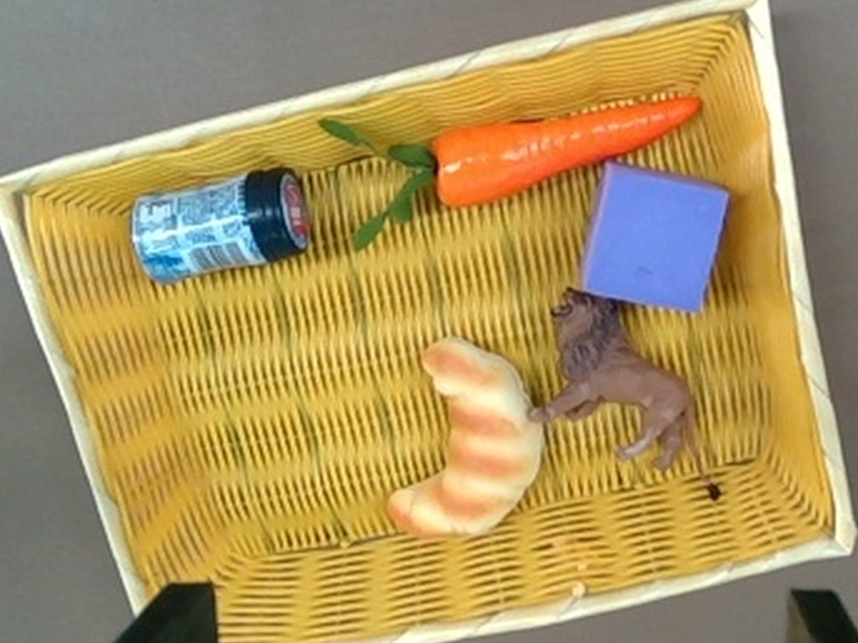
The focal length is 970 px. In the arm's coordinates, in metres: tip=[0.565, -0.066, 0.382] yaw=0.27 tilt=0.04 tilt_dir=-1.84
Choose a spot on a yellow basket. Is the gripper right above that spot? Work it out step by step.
Yellow basket: pixel (251, 406)
Where the gripper would land: (565, 262)
Error right in the image ≈ -0.182 m
Error up in the image ≈ -0.083 m
Image right, in the arm's axes = (cos(yaw), sin(yaw)) = (cos(0.27), sin(0.27)) = (0.964, 0.267)
Image up, in the arm's axes = (-sin(yaw), cos(yaw)) = (-0.267, 0.964)
Move = error right × image right + error up × image up = -0.182 × (0.964, 0.267) + (-0.083) × (-0.267, 0.964) = (-0.153, -0.129) m
New position = tip + move = (0.565, -0.066) + (-0.153, -0.129) = (0.412, -0.195) m
Distance to move = √((-0.153)² + (-0.129)²) = 0.200 m
Lined up (within 0.02 m)? 0.200 ≥ 0.02, so no
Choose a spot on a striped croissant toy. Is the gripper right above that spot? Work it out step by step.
Striped croissant toy: pixel (496, 444)
Where the gripper would land: (565, 262)
Error right in the image ≈ -0.038 m
Error up in the image ≈ -0.092 m
Image right, in the arm's axes = (cos(yaw), sin(yaw)) = (cos(0.27), sin(0.27)) = (0.964, 0.267)
Image up, in the arm's axes = (-sin(yaw), cos(yaw)) = (-0.267, 0.964)
Move = error right × image right + error up × image up = -0.038 × (0.964, 0.267) + (-0.092) × (-0.267, 0.964) = (-0.012, -0.099) m
New position = tip + move = (0.565, -0.066) + (-0.012, -0.099) = (0.553, -0.165) m
Distance to move = √((-0.012)² + (-0.099)²) = 0.100 m
Lined up (within 0.02 m)? 0.100 ≥ 0.02, so no
